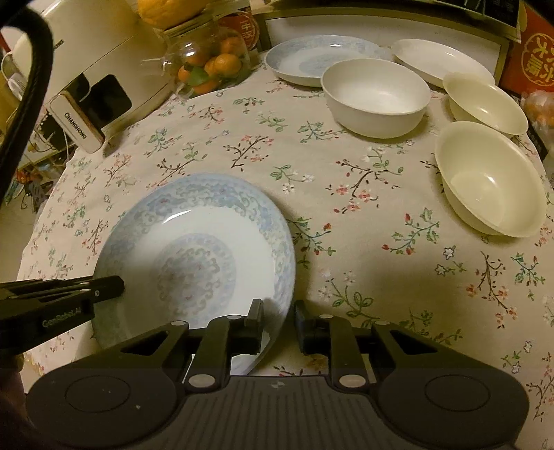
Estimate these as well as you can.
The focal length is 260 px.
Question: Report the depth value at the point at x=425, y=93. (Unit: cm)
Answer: 19.1

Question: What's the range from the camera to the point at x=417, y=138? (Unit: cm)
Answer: 22.1

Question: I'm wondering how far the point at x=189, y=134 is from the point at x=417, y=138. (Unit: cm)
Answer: 26.3

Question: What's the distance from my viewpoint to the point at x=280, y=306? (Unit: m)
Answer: 0.141

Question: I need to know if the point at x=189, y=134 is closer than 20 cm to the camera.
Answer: No

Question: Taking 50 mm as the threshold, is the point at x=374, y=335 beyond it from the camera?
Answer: Yes

